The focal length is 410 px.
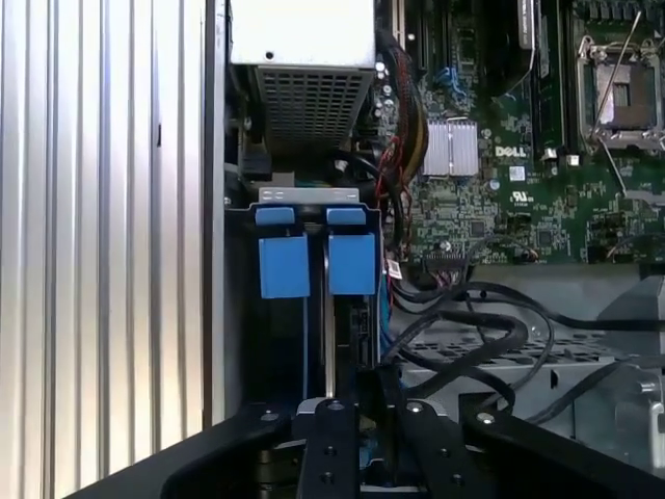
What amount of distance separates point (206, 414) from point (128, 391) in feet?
0.611

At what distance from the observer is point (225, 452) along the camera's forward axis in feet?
0.300

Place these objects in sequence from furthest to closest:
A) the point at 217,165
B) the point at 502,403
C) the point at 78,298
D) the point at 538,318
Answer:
the point at 538,318
the point at 78,298
the point at 502,403
the point at 217,165

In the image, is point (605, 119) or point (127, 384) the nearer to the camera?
point (127, 384)

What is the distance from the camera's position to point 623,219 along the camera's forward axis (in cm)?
32.7

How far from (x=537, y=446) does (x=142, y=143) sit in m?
0.330

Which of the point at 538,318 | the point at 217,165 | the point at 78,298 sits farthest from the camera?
the point at 538,318

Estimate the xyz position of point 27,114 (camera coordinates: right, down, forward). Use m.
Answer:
(-0.232, -0.107, 0.310)

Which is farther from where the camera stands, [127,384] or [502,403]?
[127,384]

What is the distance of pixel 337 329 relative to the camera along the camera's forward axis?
0.606 feet

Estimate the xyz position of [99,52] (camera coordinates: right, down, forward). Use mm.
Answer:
(-183, -159, 320)

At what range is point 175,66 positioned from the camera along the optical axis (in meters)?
0.328

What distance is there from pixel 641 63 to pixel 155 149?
1.356ft

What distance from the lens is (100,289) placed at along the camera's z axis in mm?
312

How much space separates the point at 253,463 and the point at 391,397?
0.043m

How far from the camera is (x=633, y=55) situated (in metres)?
0.348

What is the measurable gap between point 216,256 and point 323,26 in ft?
0.353

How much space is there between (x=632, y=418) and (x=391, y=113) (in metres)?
0.245

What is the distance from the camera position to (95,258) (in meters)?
0.313

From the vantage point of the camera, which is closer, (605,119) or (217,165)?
(217,165)

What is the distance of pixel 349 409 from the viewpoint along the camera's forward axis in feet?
0.360

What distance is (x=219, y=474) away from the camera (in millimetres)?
91

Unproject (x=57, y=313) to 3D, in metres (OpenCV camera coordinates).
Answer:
(-0.206, 0.044, 0.307)
